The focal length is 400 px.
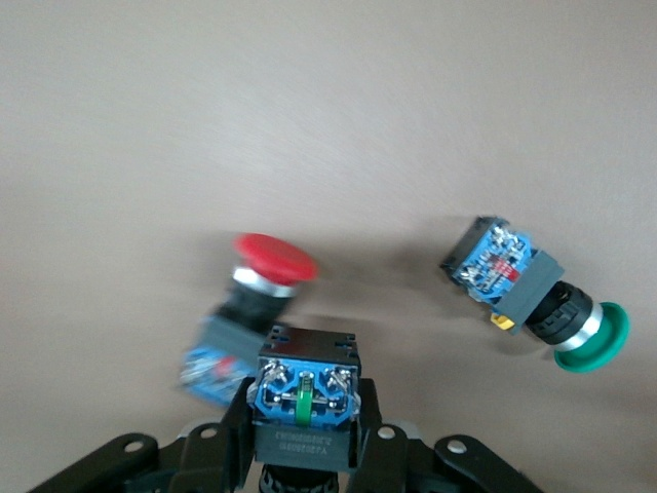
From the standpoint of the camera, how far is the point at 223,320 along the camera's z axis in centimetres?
18.0

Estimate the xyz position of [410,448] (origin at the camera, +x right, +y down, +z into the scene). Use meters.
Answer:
(0.023, 0.058, 0.116)

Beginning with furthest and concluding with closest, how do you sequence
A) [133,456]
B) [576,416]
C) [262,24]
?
[576,416] → [262,24] → [133,456]

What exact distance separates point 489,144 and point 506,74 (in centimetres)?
3.4

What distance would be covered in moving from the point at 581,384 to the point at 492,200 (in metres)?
0.111

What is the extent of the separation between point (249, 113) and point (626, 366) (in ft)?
0.772

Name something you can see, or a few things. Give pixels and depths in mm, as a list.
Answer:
- button (305, 395): 133 mm

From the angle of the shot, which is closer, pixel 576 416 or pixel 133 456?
pixel 133 456

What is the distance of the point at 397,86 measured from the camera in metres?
0.193

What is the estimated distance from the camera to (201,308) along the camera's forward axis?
0.683ft

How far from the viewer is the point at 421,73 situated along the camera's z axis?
192 millimetres

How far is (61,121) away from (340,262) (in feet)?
0.515

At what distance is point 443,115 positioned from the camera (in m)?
0.194

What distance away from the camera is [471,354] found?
20.9cm

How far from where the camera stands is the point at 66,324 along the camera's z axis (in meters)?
0.210

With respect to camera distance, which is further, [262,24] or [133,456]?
[262,24]

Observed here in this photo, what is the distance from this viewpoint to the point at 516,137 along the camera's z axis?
195 millimetres

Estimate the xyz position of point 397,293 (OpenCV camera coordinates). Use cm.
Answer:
(3.4, 2.2, 20.6)
